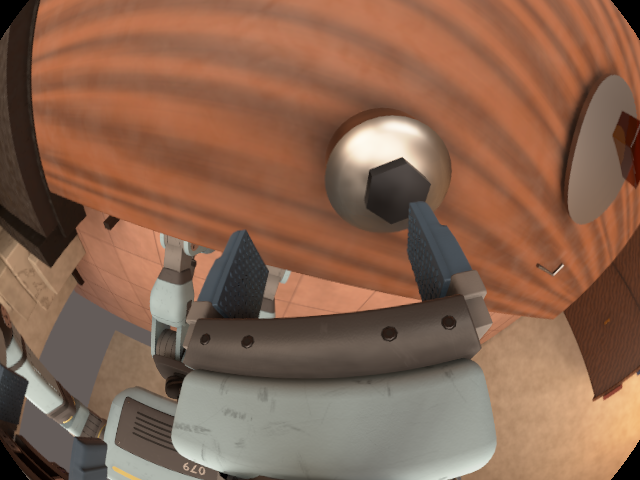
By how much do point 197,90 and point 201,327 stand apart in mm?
179

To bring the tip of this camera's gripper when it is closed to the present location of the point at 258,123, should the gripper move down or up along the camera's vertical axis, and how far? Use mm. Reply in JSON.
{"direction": "up", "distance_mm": 95}

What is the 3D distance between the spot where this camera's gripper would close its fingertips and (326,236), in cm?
11.1

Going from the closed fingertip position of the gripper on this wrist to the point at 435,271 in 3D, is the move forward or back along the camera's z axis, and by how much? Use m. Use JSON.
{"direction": "back", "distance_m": 0.051}

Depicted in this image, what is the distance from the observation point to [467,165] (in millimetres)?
177

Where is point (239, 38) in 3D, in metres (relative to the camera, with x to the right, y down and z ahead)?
(-0.060, -0.150, 0.115)

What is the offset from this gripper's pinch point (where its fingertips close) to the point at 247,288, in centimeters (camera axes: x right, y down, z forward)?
(-4.5, 2.6, -1.4)

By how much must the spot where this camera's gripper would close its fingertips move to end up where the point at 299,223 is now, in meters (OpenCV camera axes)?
(-0.027, -0.018, 0.100)

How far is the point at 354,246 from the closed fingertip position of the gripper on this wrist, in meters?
0.124

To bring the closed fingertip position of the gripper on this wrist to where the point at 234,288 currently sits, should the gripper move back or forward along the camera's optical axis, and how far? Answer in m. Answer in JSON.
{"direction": "back", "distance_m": 0.027}

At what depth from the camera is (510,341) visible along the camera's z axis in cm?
211.8

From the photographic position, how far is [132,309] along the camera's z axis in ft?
7.259

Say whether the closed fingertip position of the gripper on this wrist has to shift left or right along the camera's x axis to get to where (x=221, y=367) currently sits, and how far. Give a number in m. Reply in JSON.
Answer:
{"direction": "left", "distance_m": 0.037}

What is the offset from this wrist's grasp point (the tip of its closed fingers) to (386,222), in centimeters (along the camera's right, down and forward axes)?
(4.6, -1.4, 4.2)

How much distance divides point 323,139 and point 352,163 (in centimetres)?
4.8

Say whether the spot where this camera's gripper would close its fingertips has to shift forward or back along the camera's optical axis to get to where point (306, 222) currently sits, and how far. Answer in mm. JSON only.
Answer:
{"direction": "forward", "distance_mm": 99}

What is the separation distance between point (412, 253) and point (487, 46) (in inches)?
7.37

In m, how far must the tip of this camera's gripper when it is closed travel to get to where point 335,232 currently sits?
0.107

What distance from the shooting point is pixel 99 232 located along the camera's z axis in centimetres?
130.7

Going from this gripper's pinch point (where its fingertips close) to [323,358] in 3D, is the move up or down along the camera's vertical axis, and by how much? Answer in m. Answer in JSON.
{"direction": "down", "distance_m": 0.032}
